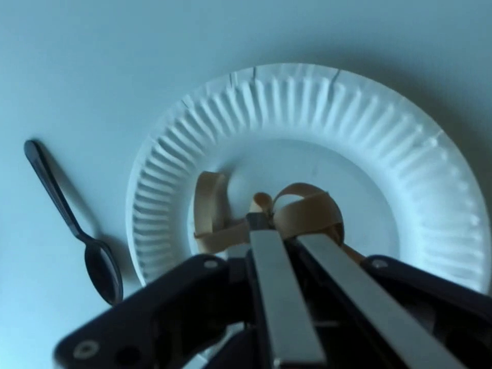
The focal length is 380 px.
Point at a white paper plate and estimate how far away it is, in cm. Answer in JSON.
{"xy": [282, 124], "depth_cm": 23.4}
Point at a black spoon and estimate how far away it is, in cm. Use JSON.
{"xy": [102, 267], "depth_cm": 31.9}
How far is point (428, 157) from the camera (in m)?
0.203
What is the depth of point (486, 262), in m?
0.197
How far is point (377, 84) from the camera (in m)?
0.202
